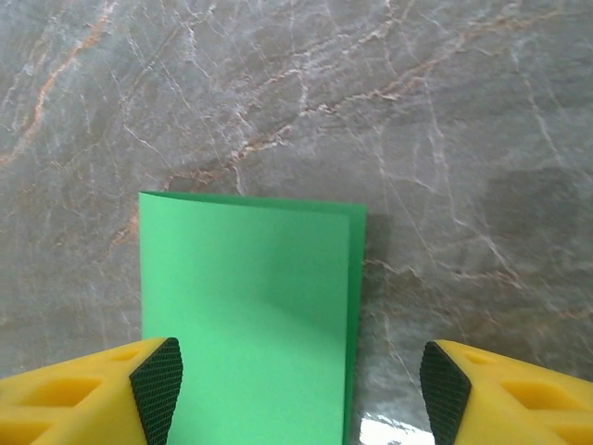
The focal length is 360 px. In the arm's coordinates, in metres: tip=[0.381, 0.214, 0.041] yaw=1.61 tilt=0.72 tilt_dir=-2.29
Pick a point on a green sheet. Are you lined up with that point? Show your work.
Green sheet: at (252, 280)
Going straight down, the gripper lands at: (336, 335)
Error right in the picture ≈ -0.029 m
Error up in the picture ≈ 0.015 m
Picture right, in the arm's axes = (cos(yaw), sin(yaw)) = (cos(1.61), sin(1.61)) = (-0.039, 0.999)
Picture up, in the arm's axes = (-sin(yaw), cos(yaw)) = (-0.999, -0.039)
Move = error right × picture right + error up × picture up = -0.029 × (-0.039, 0.999) + 0.015 × (-0.999, -0.039) = (-0.014, -0.030) m
Goal = tip + move = (0.381, 0.214) + (-0.014, -0.030) = (0.367, 0.184) m
Length of the move = √((-0.014)² + (-0.030)²) = 0.033 m
Lined up (within 0.02 m)? 0.033 ≥ 0.02, so no
